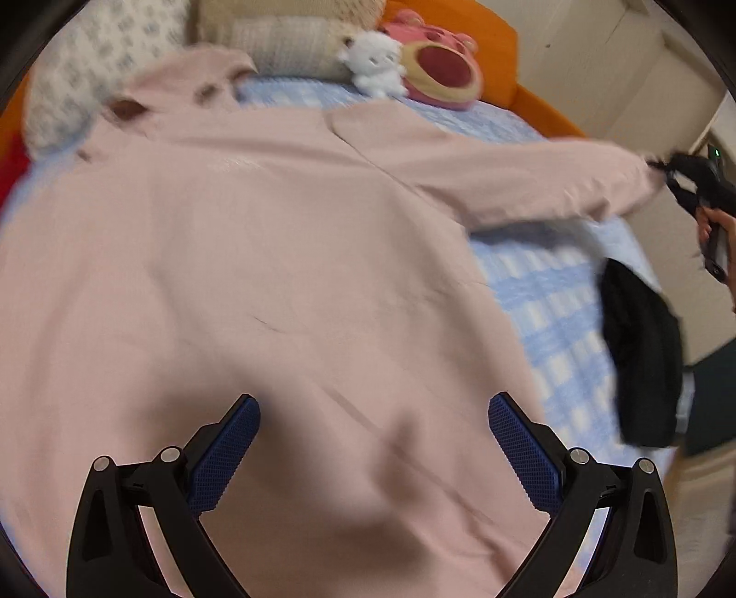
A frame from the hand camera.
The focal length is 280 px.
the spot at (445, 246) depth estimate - 19.3 centimeters
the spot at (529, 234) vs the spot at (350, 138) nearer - the spot at (350, 138)
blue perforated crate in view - no
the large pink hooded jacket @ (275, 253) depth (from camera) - 18.0 centimeters
